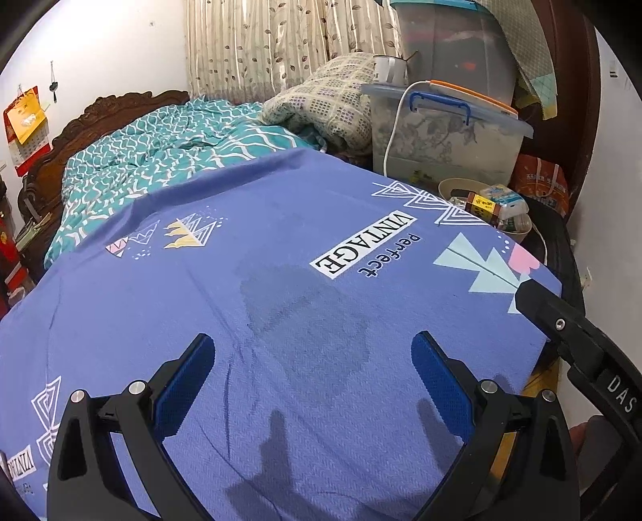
The depth of the rolled checked quilt at (329, 100) is 618 mm.
Of the spot at pixel (171, 368) and the teal patterned cover at (169, 152), the lower depth value goes to the spot at pixel (171, 368).
The real-world distance between the spot at pixel (170, 143) and the spot at pixel (272, 342) is approximately 1323 mm.
Comparing the spot at pixel (272, 342) with the spot at pixel (170, 143), the nearer to the camera is the spot at pixel (272, 342).
The spot at pixel (152, 188) is at a depth of 617 mm.
The camera's distance to the spot at pixel (357, 259) is greater than its distance to the spot at pixel (386, 404) by 118 mm.
The spot at pixel (277, 86) is at a depth of 1354 mm.
